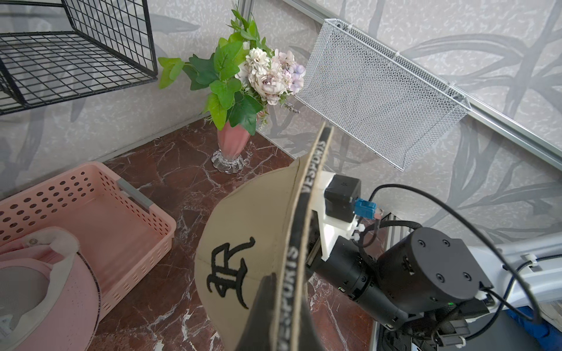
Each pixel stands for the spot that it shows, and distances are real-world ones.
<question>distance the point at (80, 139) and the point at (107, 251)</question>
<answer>24.8 cm.</answer>
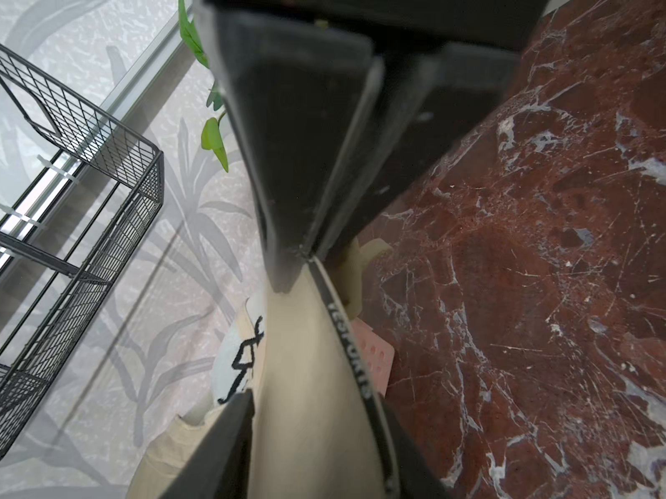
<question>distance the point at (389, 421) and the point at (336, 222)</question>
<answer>5.2 cm.</answer>
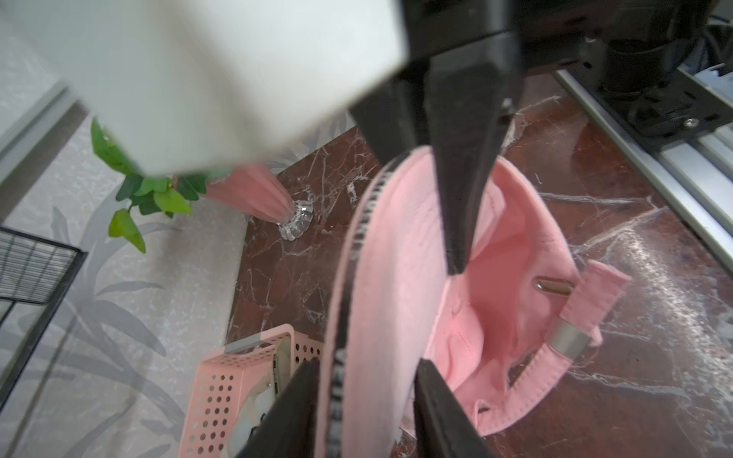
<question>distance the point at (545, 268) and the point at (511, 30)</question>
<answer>13.6 cm.</answer>
